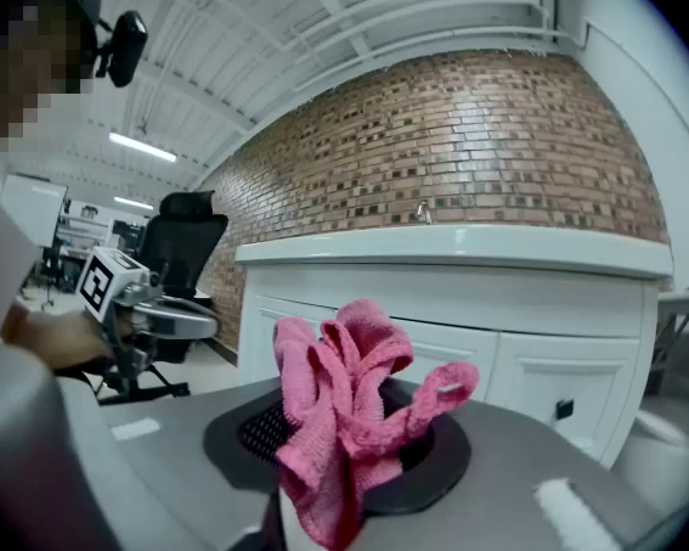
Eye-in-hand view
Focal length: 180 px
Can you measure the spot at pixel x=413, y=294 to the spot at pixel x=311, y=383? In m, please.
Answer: The segment joining the spot at pixel x=413, y=294 and the spot at pixel x=311, y=383 has a length of 0.256 metres.
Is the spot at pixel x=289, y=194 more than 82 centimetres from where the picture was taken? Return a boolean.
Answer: True
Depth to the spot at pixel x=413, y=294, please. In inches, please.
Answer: The camera is separated from the spot at pixel x=413, y=294 by 11.7 inches.
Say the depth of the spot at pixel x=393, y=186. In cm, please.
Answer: The spot at pixel x=393, y=186 is at a depth of 84.5 centimetres.
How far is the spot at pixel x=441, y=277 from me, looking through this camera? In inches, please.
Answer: Seen from the camera, the spot at pixel x=441, y=277 lies at a depth of 10.9 inches.
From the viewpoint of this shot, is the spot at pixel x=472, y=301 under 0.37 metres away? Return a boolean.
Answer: True
